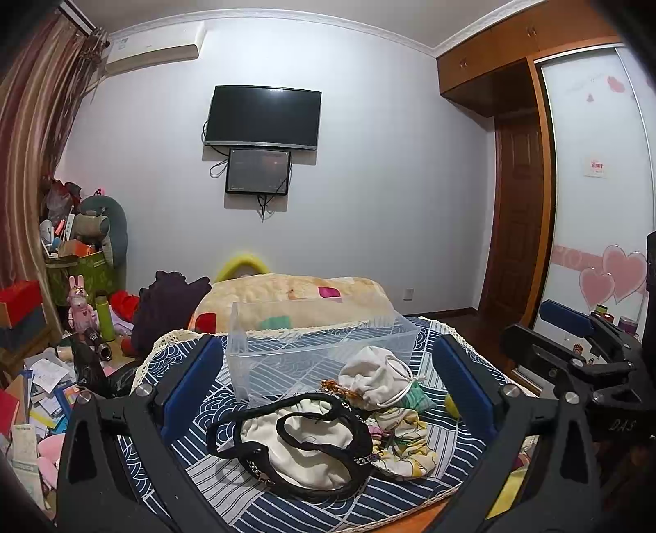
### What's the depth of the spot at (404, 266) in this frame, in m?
1.94 m

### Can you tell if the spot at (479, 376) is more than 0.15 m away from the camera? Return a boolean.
false

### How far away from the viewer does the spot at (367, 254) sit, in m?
1.82 m

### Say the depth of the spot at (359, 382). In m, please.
0.24 m

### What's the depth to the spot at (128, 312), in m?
0.80 m

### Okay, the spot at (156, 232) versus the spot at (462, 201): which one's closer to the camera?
the spot at (156, 232)

